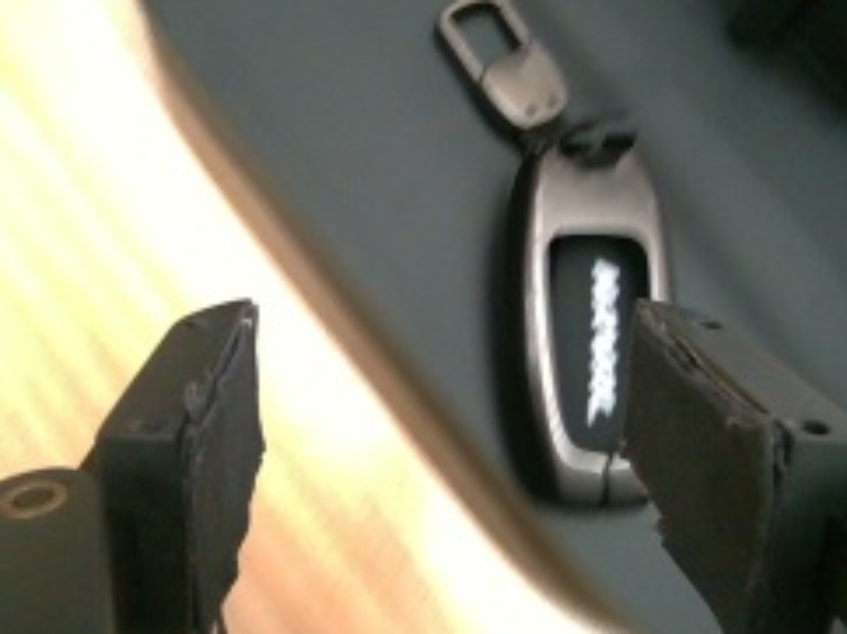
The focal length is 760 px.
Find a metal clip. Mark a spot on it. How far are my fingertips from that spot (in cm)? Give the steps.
Where the fingertips would meet: at (437, 359), depth ≈ 11.2 cm
Metal clip: at (523, 89), depth ≈ 20.7 cm
Ahead = object depth - fingertip depth = 20.7 - 11.2 = 9.5 cm
Right of the fingertips ≈ 3.1 cm
Down from the fingertips ≈ -6.8 cm
Straight-line distance = sqrt(ahead^2 + right^2 + down^2) = sqrt(9.5^2 + 3.1^2 + (-6.8)^2) = 12.1 cm
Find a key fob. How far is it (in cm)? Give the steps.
Pixel: (586, 215)
Opposite edges: (589, 124), (589, 502)
Size in the image = 502 - 124 = 378 px
Physical size ≈ 9.1 cm
Depth = focal length * physical size / size in the image = 760 * 9.1 / 378 = 18.3 cm
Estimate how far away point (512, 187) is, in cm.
19.2
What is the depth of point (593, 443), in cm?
17.6
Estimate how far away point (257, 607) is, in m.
0.175
